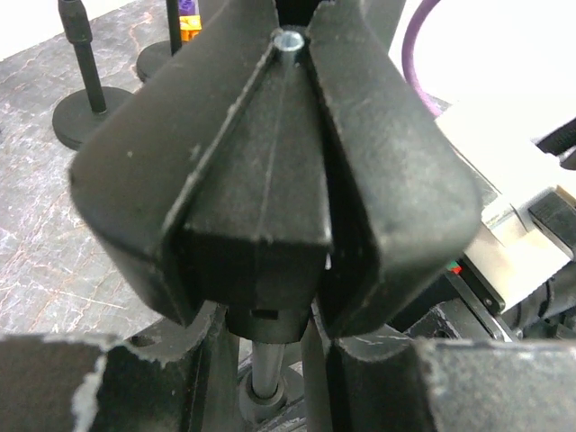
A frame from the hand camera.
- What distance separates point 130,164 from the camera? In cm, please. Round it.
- Roughly 5cm
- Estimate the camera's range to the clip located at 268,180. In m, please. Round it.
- Roughly 0.05m
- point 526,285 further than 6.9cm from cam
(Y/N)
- Y
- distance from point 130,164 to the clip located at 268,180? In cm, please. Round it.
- Roughly 2cm
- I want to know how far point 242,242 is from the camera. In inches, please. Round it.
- Roughly 2in
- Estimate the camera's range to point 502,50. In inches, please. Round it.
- Roughly 22in
